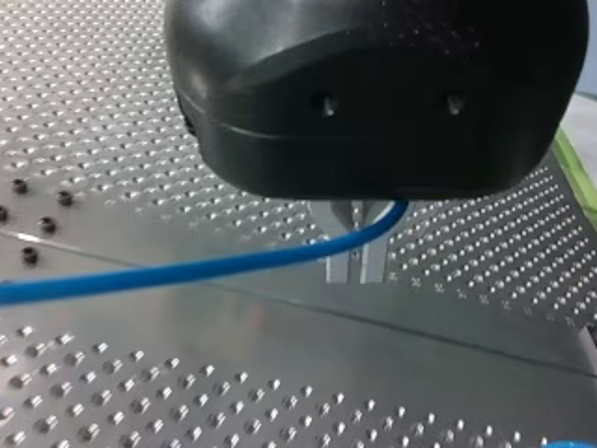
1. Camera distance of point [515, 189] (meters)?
It's about 0.630 meters away.
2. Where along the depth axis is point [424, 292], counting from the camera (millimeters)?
Roughly 439 millimeters from the viewpoint.
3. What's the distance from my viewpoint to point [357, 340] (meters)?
That's 0.377 meters.
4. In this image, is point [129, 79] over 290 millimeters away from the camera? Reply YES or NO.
YES
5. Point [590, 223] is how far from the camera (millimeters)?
Somewhere near 619 millimeters.
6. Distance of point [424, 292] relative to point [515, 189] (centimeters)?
I get 25.7 centimeters.
